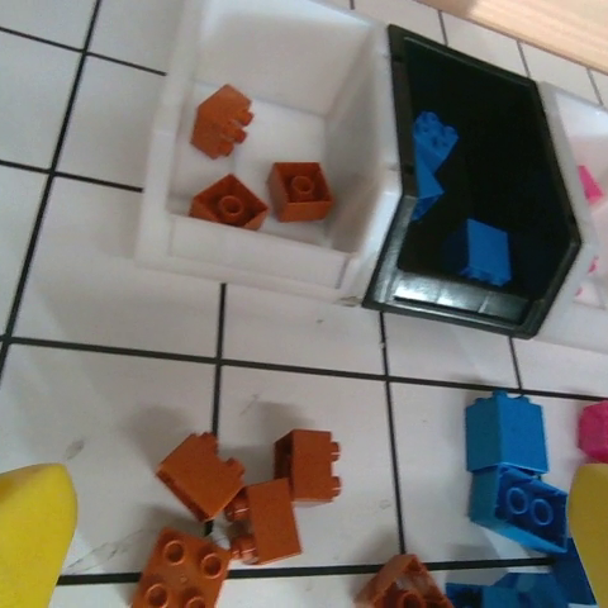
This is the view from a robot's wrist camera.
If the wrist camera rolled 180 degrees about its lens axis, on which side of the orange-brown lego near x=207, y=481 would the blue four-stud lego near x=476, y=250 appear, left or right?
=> left
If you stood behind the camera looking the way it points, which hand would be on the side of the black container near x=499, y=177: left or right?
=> right
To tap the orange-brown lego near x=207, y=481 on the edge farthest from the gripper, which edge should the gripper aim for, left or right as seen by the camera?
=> left
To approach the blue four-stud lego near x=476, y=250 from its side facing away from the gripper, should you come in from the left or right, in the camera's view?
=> right
